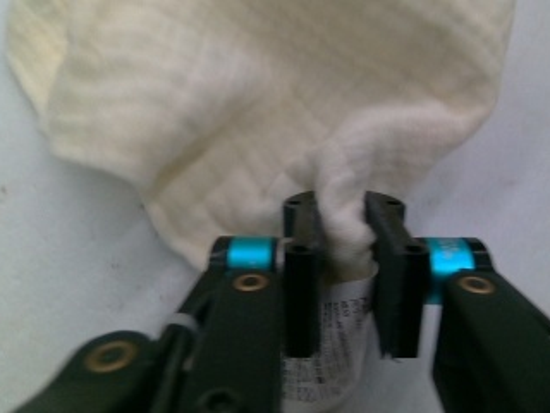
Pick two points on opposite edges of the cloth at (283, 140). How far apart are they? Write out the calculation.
Actual span ≈ 10.5 cm
Edges: (50, 140), (463, 140)
Span in pixels = 463 - 50 = 413 px
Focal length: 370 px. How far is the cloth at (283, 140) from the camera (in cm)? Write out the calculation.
Distance = focal length * actual span / span in pixels = 370 * 10.5 / 413 = 9.4 cm
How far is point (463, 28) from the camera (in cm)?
8.7
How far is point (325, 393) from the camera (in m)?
0.084
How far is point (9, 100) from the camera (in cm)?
13.2
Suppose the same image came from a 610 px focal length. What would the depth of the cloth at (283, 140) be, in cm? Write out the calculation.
Distance = focal length * actual span / span in pixels = 610 * 10.5 / 413 = 15.5 cm
